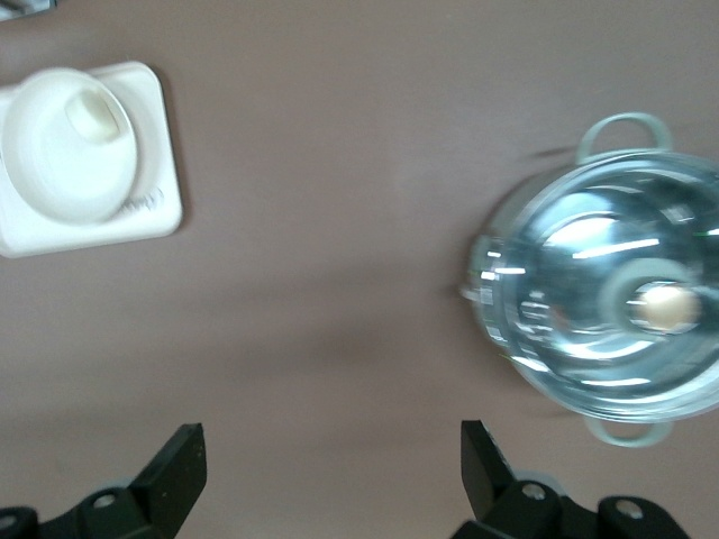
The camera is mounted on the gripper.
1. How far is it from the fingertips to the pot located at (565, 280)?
I estimate 403 mm.
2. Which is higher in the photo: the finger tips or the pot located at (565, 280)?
In the photo, the pot located at (565, 280) appears higher than the finger tips.
